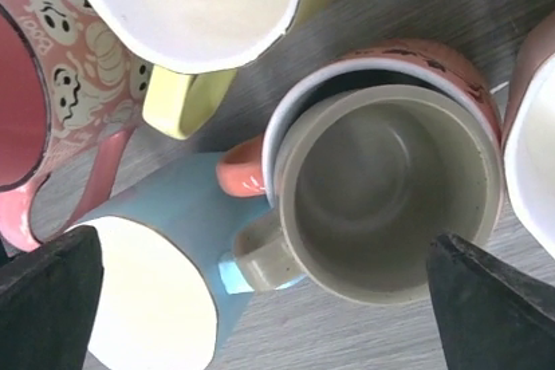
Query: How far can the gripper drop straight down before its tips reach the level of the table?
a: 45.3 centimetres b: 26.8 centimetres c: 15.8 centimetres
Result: c
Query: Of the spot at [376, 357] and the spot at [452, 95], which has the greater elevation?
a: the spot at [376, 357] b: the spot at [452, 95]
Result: b
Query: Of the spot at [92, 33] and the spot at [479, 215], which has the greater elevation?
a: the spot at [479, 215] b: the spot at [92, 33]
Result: a
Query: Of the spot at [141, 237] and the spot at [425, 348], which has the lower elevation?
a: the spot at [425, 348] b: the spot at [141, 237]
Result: a
